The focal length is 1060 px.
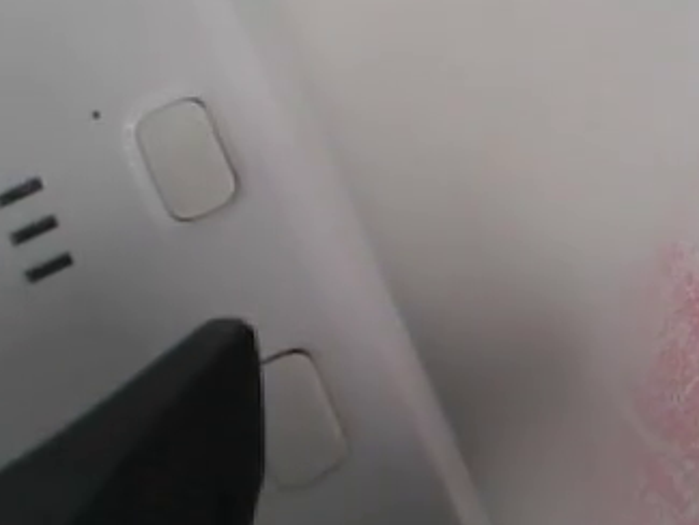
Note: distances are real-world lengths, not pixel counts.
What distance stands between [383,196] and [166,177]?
0.038 m

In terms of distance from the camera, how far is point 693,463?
0.557 ft

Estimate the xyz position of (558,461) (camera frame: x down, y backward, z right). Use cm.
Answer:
(3.2, -17.4, 3.4)

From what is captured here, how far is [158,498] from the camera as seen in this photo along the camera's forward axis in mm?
93

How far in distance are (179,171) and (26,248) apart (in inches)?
0.98

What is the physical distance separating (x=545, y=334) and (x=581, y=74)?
45 mm

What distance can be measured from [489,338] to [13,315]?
0.073 m

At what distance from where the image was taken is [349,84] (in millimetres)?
184

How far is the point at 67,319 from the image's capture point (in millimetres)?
164

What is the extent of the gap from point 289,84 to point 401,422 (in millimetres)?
60

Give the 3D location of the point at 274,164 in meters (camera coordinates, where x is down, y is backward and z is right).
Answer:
(-0.015, -0.162, -0.011)

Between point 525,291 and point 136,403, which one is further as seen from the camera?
point 525,291

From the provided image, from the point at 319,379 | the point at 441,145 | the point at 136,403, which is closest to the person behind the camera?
the point at 136,403

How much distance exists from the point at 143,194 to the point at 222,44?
26 mm

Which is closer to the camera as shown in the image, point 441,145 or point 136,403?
point 136,403

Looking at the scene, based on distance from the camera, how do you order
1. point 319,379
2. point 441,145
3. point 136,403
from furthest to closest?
point 441,145, point 319,379, point 136,403

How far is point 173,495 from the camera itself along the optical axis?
9.8cm

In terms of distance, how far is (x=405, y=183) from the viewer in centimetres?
18.1

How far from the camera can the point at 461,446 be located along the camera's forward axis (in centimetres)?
17.7

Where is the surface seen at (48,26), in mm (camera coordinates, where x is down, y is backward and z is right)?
(-36, -168, -46)

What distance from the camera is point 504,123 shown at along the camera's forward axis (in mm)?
179

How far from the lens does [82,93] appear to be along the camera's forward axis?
0.166 meters

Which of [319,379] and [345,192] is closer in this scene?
[319,379]
